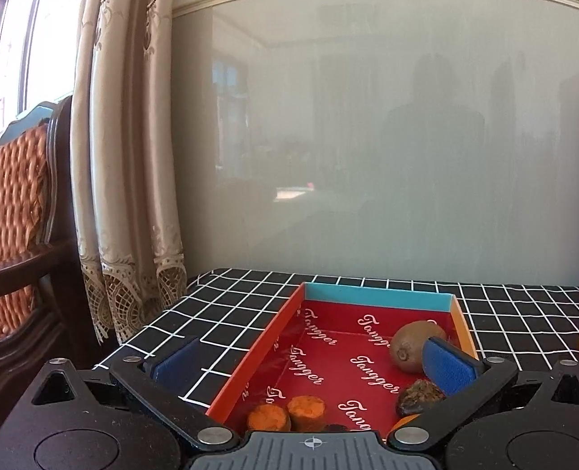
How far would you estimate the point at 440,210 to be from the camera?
503mm

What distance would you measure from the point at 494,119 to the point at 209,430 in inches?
22.18

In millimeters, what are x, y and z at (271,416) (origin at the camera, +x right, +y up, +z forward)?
(-14, -120, 200)

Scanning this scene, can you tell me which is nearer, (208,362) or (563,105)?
(208,362)

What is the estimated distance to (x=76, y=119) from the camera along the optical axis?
0.48 meters

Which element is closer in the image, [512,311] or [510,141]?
[512,311]

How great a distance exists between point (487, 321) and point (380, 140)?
12.63 inches

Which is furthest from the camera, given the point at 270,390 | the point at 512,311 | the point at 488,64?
the point at 488,64

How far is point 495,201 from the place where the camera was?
470mm

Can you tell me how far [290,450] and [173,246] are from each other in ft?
1.90

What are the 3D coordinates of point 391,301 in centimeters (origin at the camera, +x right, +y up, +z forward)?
(10.6, -6.9, 33.3)

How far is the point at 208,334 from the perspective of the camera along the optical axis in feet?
1.20

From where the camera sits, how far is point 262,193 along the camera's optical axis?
0.59 m

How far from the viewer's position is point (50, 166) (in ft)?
1.87

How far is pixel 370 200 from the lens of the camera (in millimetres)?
537

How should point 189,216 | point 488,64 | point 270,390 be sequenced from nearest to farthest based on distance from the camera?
point 270,390, point 488,64, point 189,216

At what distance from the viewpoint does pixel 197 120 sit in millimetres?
602

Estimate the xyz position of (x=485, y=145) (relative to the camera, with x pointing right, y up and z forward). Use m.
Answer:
(0.310, 0.149, 0.457)

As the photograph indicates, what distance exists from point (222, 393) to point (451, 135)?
1.601ft

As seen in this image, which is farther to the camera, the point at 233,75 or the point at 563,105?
the point at 233,75

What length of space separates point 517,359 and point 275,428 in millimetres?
261

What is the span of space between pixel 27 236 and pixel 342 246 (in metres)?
0.66

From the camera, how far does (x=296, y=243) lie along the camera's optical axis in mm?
591
